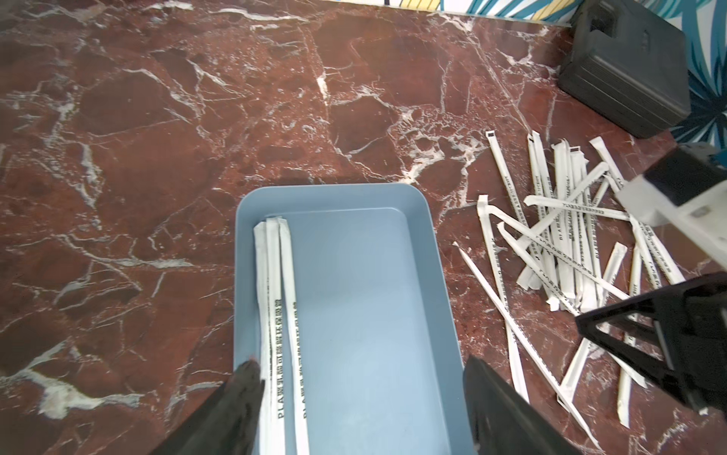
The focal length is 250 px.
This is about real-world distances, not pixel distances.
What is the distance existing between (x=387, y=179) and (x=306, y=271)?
14.0cm

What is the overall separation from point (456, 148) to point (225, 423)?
0.359 m

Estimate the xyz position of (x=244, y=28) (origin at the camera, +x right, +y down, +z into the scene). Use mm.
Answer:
(-160, -248, 342)

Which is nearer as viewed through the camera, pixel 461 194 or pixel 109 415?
pixel 109 415

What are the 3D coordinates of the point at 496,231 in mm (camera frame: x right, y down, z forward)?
(168, 7, 321)

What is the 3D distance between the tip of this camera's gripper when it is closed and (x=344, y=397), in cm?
16.0

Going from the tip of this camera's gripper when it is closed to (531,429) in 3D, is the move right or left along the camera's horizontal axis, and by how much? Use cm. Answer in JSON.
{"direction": "right", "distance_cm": 4.0}

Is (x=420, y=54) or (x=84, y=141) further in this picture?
(x=420, y=54)

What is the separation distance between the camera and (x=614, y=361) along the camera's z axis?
0.296m

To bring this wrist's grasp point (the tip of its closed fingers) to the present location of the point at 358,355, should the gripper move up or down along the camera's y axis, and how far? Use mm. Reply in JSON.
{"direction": "down", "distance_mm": 63}

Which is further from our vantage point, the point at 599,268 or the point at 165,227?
the point at 599,268

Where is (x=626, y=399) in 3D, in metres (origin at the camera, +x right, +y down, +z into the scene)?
(0.291, 0.180, 0.281)

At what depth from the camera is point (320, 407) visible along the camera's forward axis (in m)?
0.220

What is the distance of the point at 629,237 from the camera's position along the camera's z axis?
36.3cm

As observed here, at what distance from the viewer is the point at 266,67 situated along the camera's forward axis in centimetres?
32.9

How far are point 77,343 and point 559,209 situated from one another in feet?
1.727

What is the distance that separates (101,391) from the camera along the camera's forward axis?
19.8cm

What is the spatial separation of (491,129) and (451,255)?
202 millimetres

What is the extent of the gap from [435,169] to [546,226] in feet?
0.533

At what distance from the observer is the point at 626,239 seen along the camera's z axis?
14.21 inches

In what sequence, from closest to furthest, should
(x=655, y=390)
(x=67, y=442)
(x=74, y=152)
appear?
(x=67, y=442), (x=74, y=152), (x=655, y=390)

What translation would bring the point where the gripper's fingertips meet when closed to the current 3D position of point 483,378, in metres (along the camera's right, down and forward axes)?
(0.038, -0.006, -0.015)

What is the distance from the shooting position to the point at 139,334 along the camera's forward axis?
0.214 m

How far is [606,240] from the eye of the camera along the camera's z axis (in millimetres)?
353

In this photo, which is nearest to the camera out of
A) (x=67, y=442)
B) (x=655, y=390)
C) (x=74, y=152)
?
(x=67, y=442)

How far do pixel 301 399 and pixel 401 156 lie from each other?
266mm

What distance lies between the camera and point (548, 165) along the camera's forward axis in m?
0.378
